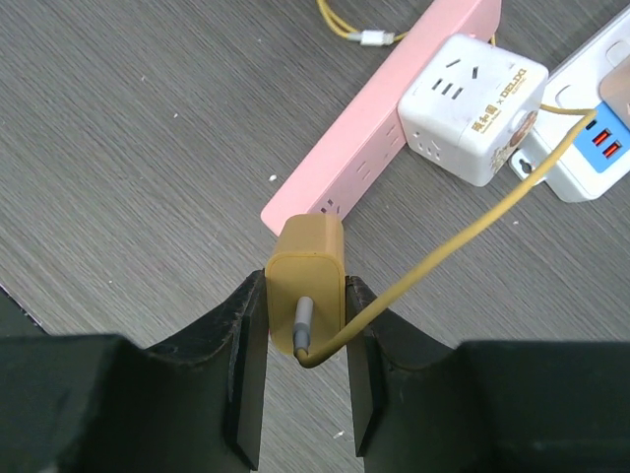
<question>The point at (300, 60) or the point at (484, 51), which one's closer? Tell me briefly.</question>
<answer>The point at (484, 51) is nearer the lens.</answer>
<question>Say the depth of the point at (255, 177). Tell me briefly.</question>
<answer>26.7 cm from the camera.</answer>
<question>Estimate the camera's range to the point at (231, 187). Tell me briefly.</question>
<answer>Roughly 26.7 cm from the viewpoint.</answer>
